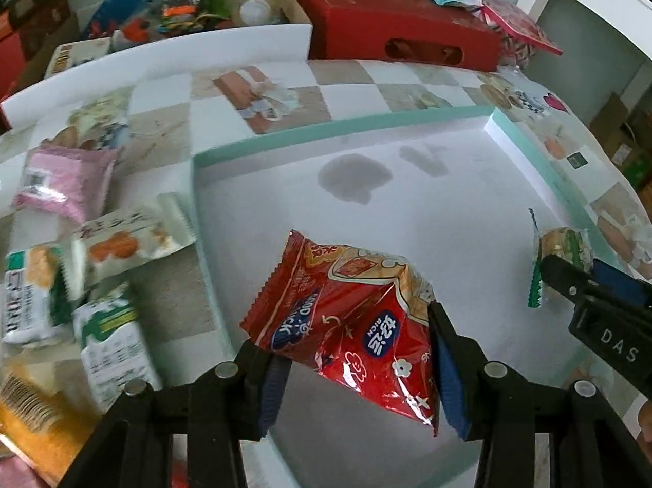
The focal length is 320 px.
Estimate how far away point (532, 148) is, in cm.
27.4
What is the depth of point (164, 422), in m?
0.062
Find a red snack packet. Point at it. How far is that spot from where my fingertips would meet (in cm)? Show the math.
Where the fingertips would meet: pixel (357, 312), depth: about 13.1 cm
Red snack packet: pixel (346, 311), depth: about 8.9 cm
Forward = object depth - fingertip depth = 8.9 - 13.1 = -4.2 cm
Right of the fingertips: about -0.3 cm
Down from the fingertips: about -1.1 cm
Distance = sqrt(forward^2 + right^2 + down^2) = sqrt((-4.2)^2 + (-0.3)^2 + (-1.1)^2) = 4.4 cm
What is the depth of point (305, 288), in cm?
9.3
